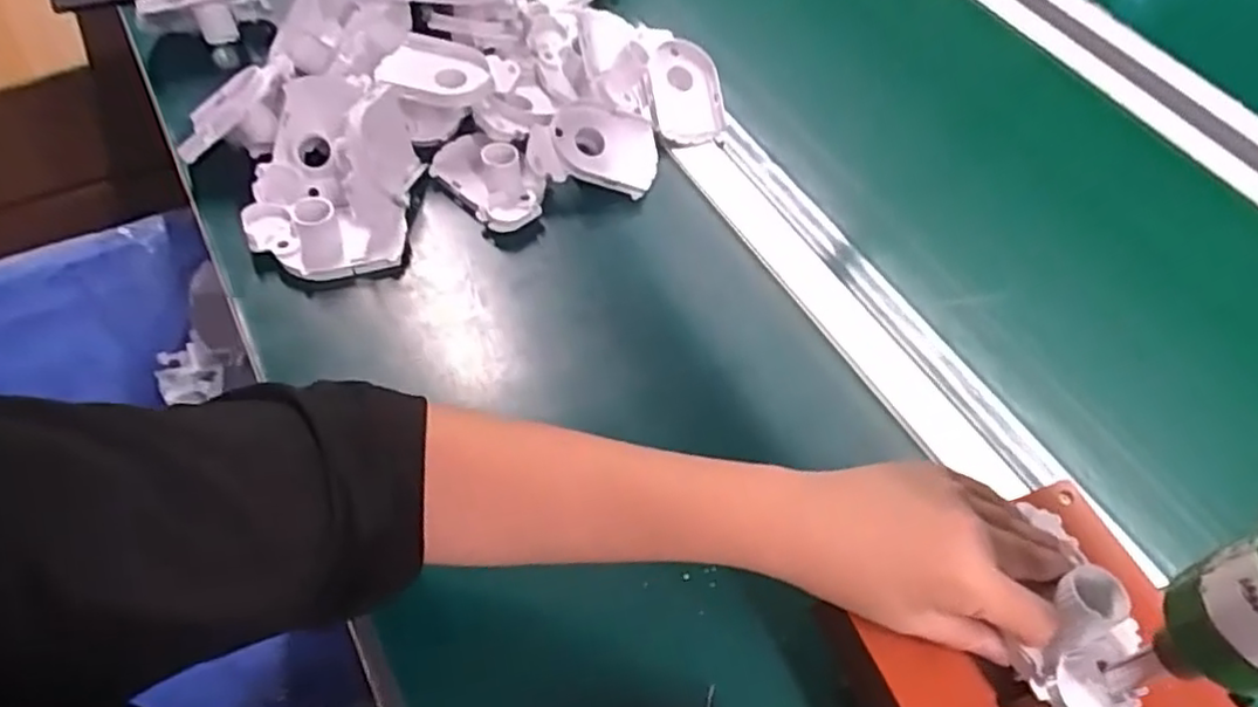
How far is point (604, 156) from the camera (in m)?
0.594
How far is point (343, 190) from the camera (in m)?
0.518
